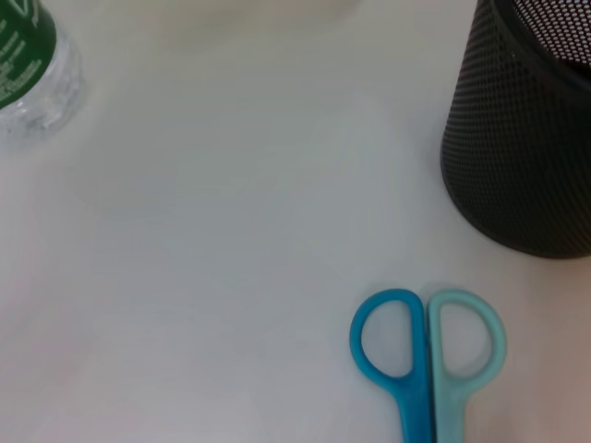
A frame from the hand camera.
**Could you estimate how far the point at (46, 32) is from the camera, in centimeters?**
22.4

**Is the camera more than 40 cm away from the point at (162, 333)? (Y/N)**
N

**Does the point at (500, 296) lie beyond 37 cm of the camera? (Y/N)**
N

